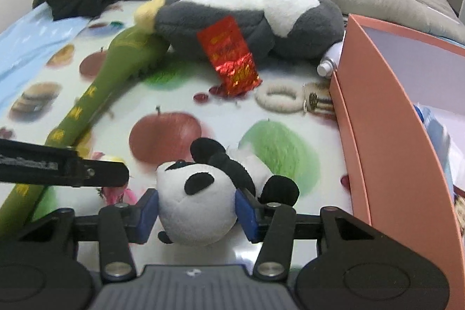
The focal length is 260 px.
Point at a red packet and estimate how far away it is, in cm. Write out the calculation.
Pixel: (223, 42)
Endpoints: (213, 24), (248, 91)
Size in the image = sqrt((248 - 213)^2 + (91 - 24)^2) = 76 px
True size: about 10.1 cm
Distance from the camera = focal length * true size / size in the image = 260 * 10.1 / 76 = 34.6 cm
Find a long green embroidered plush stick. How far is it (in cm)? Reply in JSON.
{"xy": [133, 51], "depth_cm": 35.7}
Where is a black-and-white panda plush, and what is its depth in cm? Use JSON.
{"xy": [195, 192], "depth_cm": 12.8}
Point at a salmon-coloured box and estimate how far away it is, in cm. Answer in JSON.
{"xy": [380, 116], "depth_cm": 17.9}
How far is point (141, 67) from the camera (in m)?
0.367
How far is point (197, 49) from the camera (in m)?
0.346
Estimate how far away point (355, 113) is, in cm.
23.9
